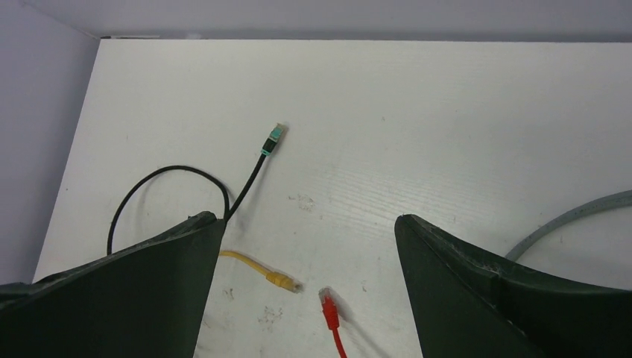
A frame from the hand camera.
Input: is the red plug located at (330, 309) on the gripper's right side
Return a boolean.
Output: true
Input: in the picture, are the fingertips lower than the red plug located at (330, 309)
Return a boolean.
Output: false
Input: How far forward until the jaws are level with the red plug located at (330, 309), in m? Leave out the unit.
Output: 0.030
